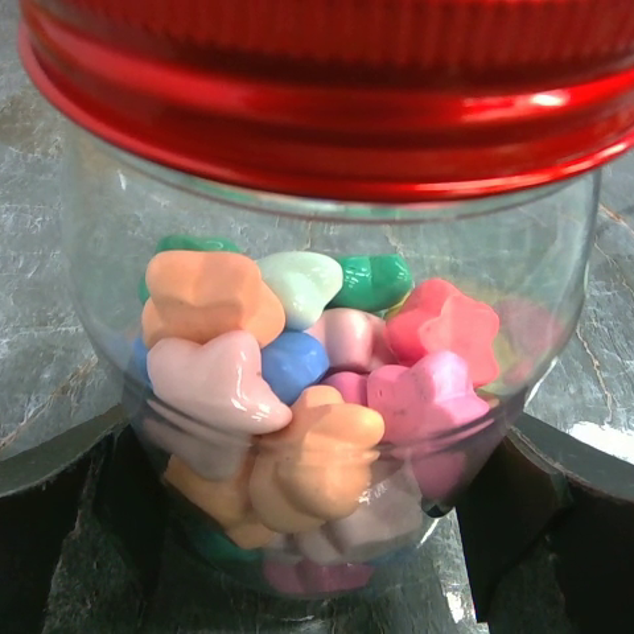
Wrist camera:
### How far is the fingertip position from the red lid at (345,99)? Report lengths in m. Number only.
0.101

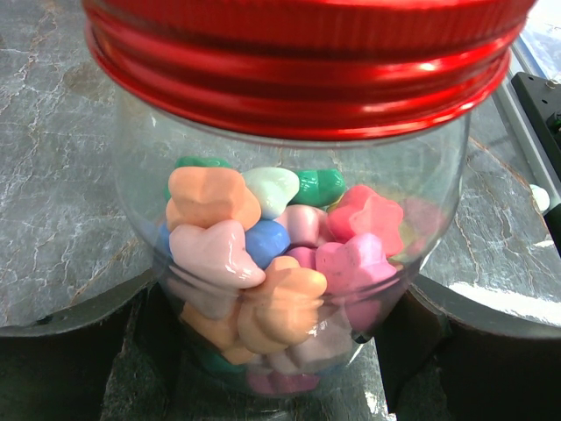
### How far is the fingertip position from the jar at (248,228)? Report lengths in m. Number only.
0.067

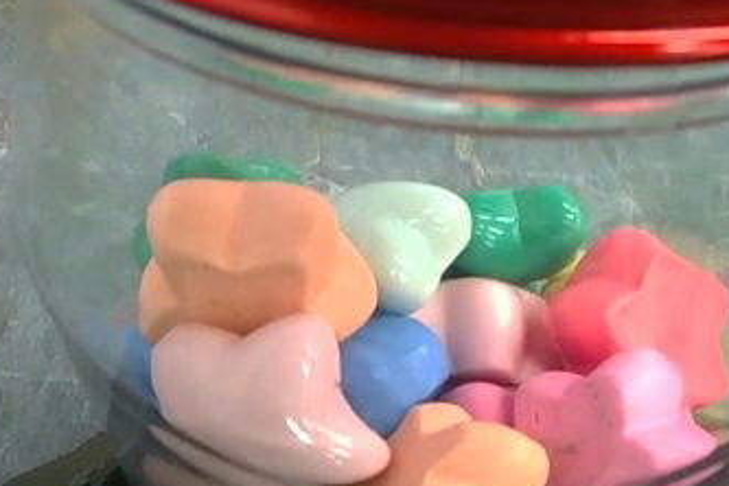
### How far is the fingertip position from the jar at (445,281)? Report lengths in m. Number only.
0.064

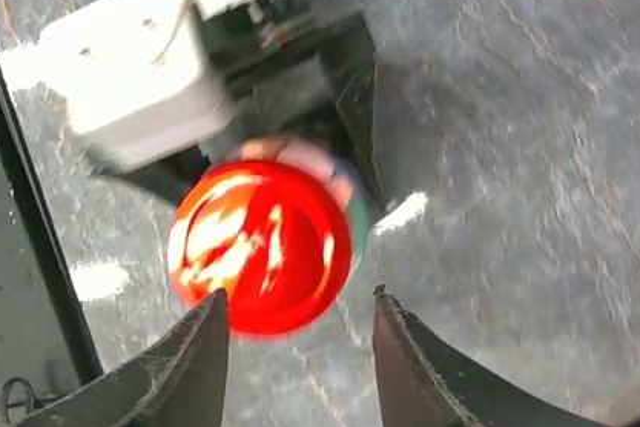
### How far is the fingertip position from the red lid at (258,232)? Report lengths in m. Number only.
0.057

